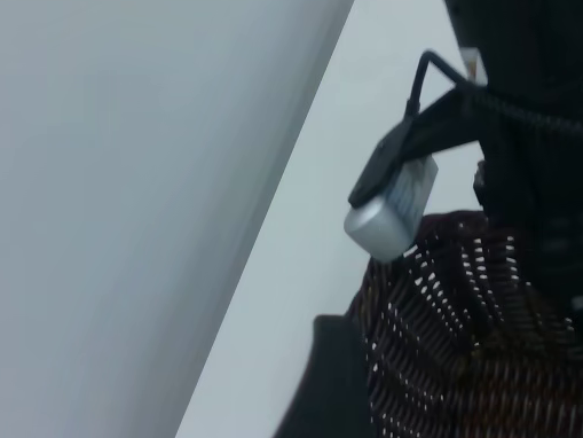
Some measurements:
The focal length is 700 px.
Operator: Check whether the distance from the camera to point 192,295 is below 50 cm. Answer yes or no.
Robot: No.
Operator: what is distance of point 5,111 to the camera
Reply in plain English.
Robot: Seen from the camera, point 5,111 lies at a depth of 54.8 cm.
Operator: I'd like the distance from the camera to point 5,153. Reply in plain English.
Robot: Point 5,153 appears at a camera distance of 55.4 cm.
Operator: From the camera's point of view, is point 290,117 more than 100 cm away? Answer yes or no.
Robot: No.
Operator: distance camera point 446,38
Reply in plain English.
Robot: The distance between the lens and point 446,38 is 74.2 cm.
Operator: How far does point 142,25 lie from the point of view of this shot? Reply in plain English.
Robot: The z-distance from the camera to point 142,25 is 64.6 cm.
